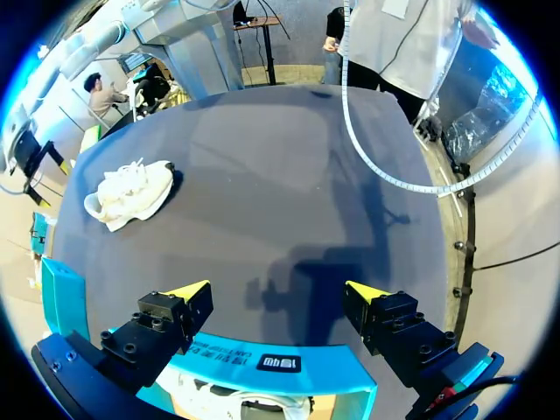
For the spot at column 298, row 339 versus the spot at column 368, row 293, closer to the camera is the spot at column 368, row 293.
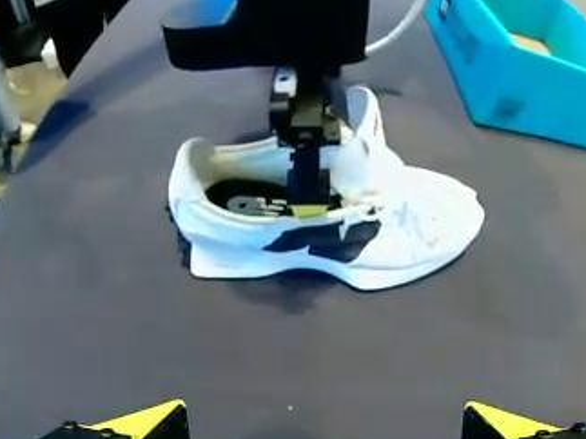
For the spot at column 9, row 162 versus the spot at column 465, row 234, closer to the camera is the spot at column 465, row 234.
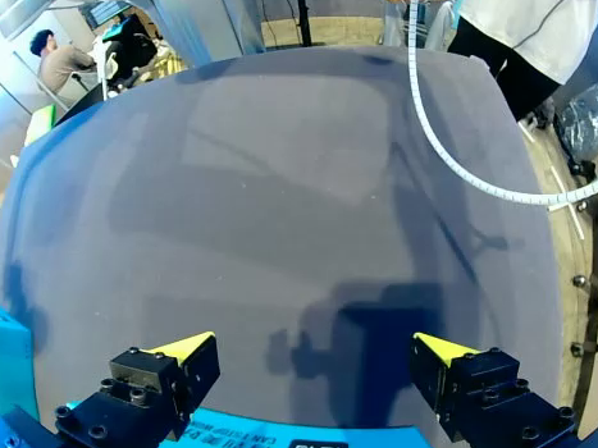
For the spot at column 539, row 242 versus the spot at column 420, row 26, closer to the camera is the spot at column 539, row 242.
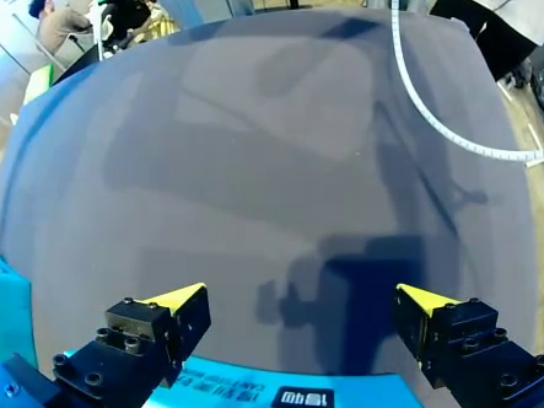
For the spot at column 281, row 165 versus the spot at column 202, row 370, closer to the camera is the spot at column 202, row 370.
